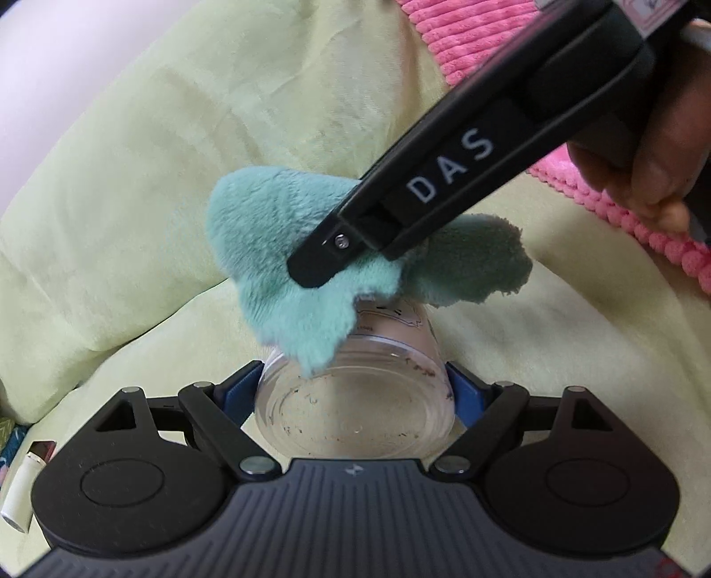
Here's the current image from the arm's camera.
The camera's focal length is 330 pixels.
Query: Please tell me whether the pink ribbed fabric seen at 467,40 or the jar seen at 355,400 is farther from the camera. Answer in a sentence.
Result: Between the pink ribbed fabric seen at 467,40 and the jar seen at 355,400, the greater distance from the camera belongs to the pink ribbed fabric.
Query: Let me know the depth of the point at 141,450. Give it in millimetres. Answer in a sentence.
Result: The estimated depth of the point at 141,450 from the camera is 58 mm.
Query: How far does the camera sit from the point at 414,402 in millimetres? Tell me briefly.
Result: The point at 414,402 is at a depth of 115 mm.
Query: How far from the pink ribbed fabric seen at 467,40 is the jar seen at 355,400 in millimetres? Answer in a sentence.
Result: Going straight from the jar seen at 355,400 to the pink ribbed fabric seen at 467,40 covers 368 mm.
